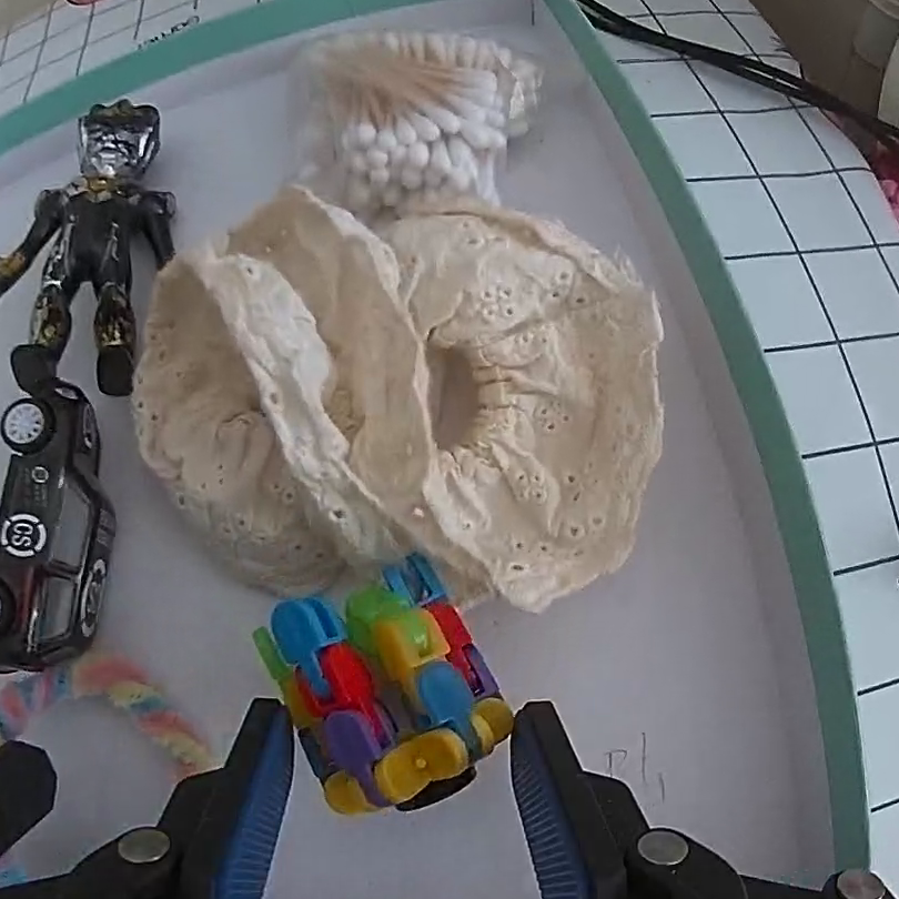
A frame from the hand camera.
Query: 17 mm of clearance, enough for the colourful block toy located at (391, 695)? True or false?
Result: false
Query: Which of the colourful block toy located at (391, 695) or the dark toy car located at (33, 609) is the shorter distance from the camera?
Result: colourful block toy
